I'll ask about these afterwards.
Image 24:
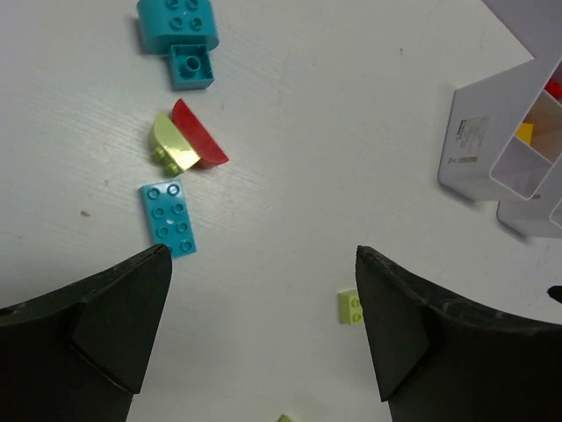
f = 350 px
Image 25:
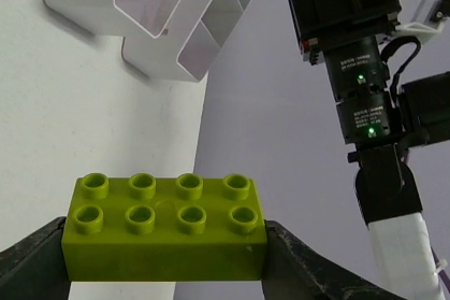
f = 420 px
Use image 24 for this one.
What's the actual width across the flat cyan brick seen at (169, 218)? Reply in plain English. For the flat cyan brick seen at (169, 218), the width is 32 millimetres.
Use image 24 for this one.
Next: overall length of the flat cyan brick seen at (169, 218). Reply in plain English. At its longest, the flat cyan brick seen at (169, 218) measures roughly 63 millimetres.
